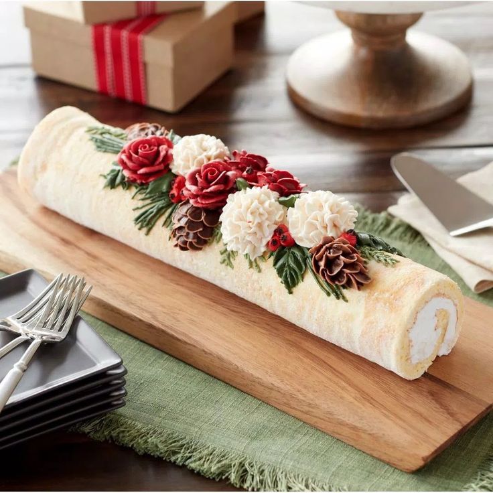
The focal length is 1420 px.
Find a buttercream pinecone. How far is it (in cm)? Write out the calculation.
Position in the image: (339, 263)
Opposite edges: (315, 246), (368, 283)
Apparent span = √((368 − 315)² + (283 − 246)²) = 65 px
Actual span ≈ 4.9 cm
Distance = focal length × actual span ÷ apparent span = 1420 × 4.9 ÷ 65 = 107.0 cm
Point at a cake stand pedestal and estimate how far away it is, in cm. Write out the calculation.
Position in the image: (379, 74)
Opposite edges: (288, 70), (471, 78)
Apparent span = √((471 − 288)² + (78 − 70)²) = 183 px
Actual span ≈ 19.4 cm
Distance = focal length × actual span ÷ apparent span = 1420 × 19.4 ÷ 183 = 150.5 cm
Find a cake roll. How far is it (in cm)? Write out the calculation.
Position in the image: (246, 234)
Opposite edges: (31, 136), (457, 334)
Apparent span = √((457 − 31)² + (334 − 136)²) = 470 px
Actual span ≈ 37.3 cm
Distance = focal length × actual span ÷ apparent span = 1420 × 37.3 ÷ 470 = 112.7 cm
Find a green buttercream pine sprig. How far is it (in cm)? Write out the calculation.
Position in the image: (155, 203)
Opposite edges: (145, 233), (168, 171)
Apparent span = √((168 − 145)² + (233 − 171)²) = 66 px
Actual span ≈ 5.5 cm
Distance = focal length × actual span ÷ apparent span = 1420 × 5.5 ÷ 66 = 118.3 cm
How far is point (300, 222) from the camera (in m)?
1.10
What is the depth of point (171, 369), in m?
1.13
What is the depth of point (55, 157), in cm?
125.3
